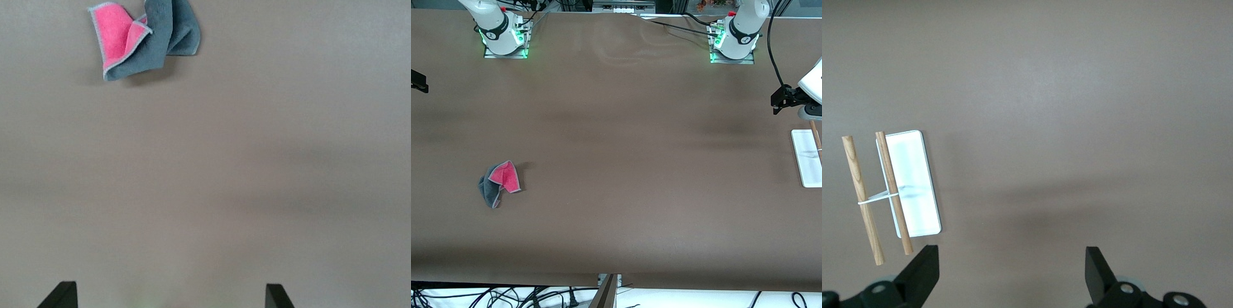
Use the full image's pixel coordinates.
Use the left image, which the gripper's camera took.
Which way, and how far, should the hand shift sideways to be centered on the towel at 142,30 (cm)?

Left: 6.0 cm.

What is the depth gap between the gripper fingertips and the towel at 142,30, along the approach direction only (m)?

0.306 m.

